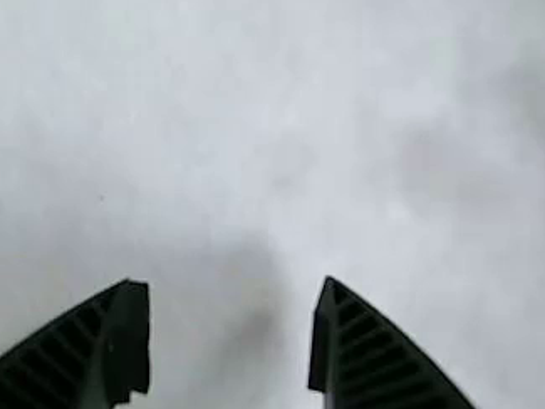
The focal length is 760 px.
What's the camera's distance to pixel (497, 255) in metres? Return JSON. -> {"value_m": 0.138}
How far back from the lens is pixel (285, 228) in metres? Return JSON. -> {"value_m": 0.136}
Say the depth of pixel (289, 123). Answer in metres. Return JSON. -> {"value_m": 0.137}
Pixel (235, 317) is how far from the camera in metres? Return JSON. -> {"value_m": 0.134}
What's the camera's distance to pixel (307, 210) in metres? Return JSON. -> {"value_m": 0.136}
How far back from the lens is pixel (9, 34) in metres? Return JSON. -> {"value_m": 0.136}
